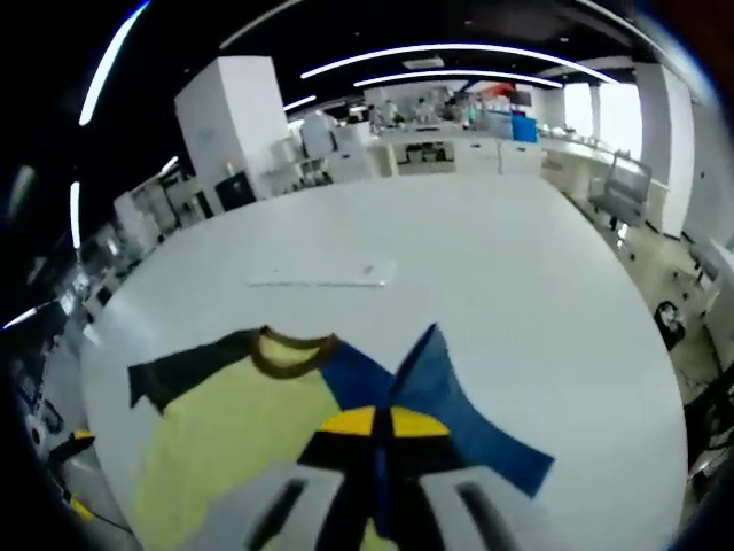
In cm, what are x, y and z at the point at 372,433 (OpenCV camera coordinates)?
(-0.2, 5.6, 8.6)

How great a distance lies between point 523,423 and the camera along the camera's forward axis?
0.17 m

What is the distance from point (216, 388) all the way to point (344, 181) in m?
2.12

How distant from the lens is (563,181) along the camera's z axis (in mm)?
2247

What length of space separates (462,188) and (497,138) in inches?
66.66

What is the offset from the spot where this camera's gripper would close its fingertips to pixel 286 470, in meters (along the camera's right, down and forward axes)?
(-0.040, -0.001, -0.071)

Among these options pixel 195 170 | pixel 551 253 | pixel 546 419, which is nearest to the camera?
pixel 546 419

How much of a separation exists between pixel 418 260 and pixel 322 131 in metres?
2.01

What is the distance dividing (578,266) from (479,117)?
5.21 metres

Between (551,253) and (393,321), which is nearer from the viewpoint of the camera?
(393,321)

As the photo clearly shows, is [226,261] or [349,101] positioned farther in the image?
[349,101]

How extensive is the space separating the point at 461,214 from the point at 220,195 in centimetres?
249.3

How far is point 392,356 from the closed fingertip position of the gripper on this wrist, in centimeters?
14.0

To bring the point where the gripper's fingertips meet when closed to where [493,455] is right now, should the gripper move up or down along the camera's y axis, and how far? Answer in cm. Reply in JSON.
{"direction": "down", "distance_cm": 7.5}

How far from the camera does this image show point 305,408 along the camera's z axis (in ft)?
0.75

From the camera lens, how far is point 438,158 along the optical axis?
12.323 ft

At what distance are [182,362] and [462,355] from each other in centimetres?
44.4

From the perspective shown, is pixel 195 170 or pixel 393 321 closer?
pixel 393 321

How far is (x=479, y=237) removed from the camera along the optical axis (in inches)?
16.48

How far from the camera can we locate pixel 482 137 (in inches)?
65.53

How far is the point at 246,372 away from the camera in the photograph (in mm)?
277

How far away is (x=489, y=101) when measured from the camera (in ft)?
11.53

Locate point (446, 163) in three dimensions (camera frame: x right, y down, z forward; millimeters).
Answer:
(1202, -2278, 3618)

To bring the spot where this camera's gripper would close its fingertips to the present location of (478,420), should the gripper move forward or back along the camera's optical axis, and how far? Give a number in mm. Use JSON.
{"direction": "forward", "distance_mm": 57}

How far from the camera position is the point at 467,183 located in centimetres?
66.4

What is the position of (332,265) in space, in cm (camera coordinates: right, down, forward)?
(-8.3, -5.2, 43.1)

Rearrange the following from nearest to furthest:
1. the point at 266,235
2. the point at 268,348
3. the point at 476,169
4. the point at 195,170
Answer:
1. the point at 268,348
2. the point at 266,235
3. the point at 476,169
4. the point at 195,170
